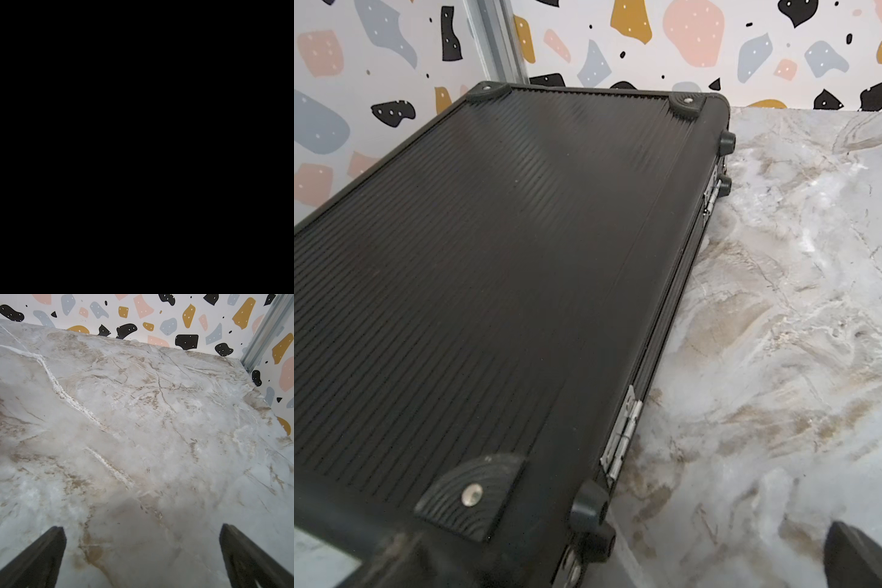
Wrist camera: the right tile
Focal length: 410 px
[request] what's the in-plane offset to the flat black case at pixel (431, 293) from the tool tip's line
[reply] 8.7 centimetres left, 1.6 centimetres up.
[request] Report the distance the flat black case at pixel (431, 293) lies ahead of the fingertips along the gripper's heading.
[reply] 10.3 centimetres.
